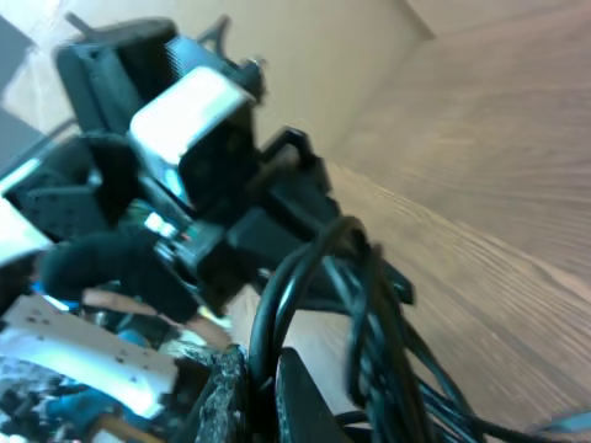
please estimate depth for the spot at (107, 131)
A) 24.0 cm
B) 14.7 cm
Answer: A
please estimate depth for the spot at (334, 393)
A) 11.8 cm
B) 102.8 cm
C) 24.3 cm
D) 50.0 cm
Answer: D
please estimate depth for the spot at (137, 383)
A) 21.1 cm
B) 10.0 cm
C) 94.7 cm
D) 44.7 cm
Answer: D
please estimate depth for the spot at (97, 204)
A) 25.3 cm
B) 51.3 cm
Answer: A
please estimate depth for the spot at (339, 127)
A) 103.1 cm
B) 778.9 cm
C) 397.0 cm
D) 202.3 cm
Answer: A
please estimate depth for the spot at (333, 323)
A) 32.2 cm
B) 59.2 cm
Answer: B
